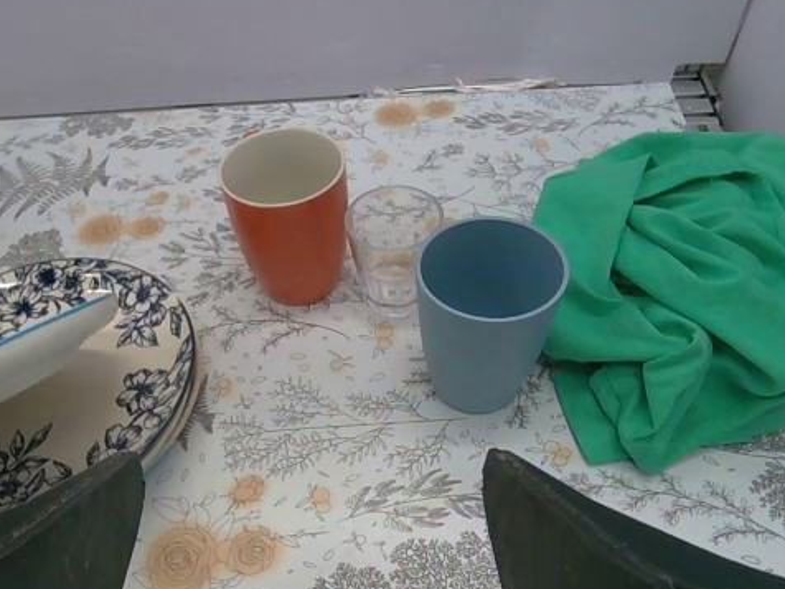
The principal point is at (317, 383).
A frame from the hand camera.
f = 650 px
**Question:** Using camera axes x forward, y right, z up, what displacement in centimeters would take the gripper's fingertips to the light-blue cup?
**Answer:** (23.1, 10.3, 8.2)

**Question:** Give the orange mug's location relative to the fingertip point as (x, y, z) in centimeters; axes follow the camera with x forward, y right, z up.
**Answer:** (29.8, -2.4, 16.4)

